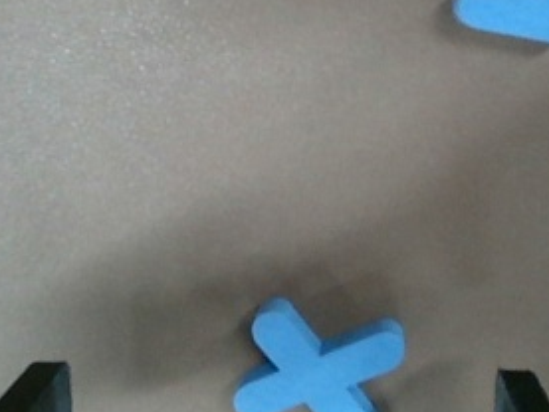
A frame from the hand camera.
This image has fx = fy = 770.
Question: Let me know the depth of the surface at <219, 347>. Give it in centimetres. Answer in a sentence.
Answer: The distance from the camera to the surface at <219, 347> is 17.3 cm.

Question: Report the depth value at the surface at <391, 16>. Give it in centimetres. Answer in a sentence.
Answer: The estimated depth of the surface at <391, 16> from the camera is 14.8 cm.

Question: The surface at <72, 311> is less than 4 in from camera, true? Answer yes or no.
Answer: No.

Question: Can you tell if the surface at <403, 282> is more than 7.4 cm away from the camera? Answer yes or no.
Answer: Yes.

